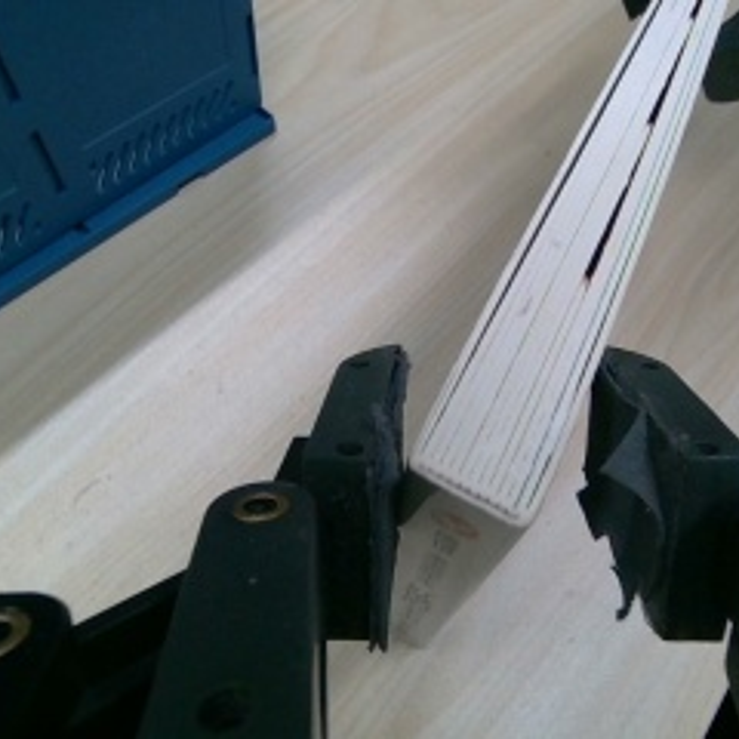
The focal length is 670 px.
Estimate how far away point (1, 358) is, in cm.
20.6
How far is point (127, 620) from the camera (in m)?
0.061
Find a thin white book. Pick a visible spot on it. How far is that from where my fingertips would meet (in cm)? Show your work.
Where the fingertips would meet: pixel (498, 413), depth: about 11.4 cm
Thin white book: pixel (500, 423), depth: about 8.9 cm
Forward = object depth - fingertip depth = 8.9 - 11.4 = -2.5 cm
Right of the fingertips: about -0.2 cm
Down from the fingertips: about 0.0 cm
Total distance = sqrt(forward^2 + right^2 + down^2) = sqrt((-2.5)^2 + (-0.2)^2 + 0.0^2) = 2.5 cm
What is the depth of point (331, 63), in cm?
28.8
